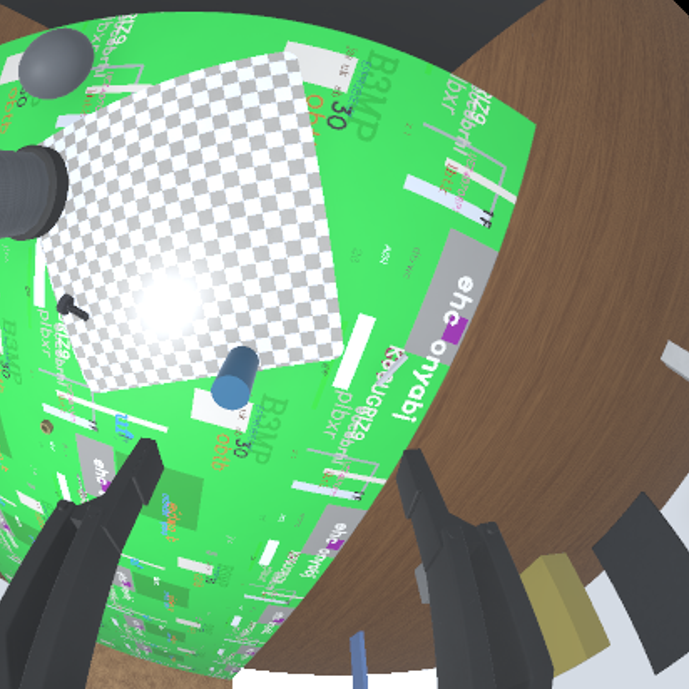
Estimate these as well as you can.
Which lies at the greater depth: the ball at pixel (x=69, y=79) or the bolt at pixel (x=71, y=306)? the bolt
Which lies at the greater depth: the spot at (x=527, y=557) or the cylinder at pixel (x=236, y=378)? the spot at (x=527, y=557)
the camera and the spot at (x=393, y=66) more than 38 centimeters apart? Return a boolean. false
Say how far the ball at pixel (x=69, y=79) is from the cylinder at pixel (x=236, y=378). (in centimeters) 28.0 centimeters
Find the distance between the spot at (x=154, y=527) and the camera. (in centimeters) 34.4 centimeters
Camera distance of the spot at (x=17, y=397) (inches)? 9.9 inches
